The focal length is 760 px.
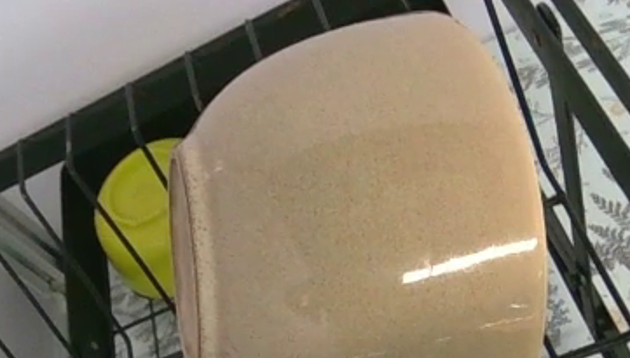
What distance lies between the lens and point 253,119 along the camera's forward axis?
169 millimetres

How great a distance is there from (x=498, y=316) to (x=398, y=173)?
3.3 cm

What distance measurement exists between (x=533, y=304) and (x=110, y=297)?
409 millimetres

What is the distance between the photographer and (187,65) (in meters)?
0.25

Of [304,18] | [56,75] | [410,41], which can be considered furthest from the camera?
[56,75]

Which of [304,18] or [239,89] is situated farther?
[304,18]

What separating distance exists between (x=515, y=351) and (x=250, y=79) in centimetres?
8.4

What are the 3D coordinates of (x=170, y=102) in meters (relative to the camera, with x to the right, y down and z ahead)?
(-0.049, -0.026, 0.255)

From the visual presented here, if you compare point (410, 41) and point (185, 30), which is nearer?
point (410, 41)

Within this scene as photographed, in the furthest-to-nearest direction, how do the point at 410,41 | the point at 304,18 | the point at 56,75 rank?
the point at 56,75, the point at 304,18, the point at 410,41

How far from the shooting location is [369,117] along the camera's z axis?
0.16 meters

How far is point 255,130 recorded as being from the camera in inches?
6.55

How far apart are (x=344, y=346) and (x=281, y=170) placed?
38 millimetres

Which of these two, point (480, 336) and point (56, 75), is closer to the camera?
point (480, 336)

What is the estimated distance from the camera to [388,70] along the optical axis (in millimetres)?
163

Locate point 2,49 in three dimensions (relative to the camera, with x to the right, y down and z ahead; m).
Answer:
(-0.195, -0.080, 0.462)

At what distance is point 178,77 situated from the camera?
0.826 feet

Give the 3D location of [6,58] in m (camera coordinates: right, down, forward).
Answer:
(-0.195, -0.076, 0.467)

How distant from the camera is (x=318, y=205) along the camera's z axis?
15.3 cm

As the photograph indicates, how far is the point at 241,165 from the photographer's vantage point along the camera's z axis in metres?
0.16

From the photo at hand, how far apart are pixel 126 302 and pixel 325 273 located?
1.342 feet

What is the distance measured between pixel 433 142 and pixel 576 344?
0.986 feet

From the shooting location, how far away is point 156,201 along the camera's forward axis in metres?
0.48
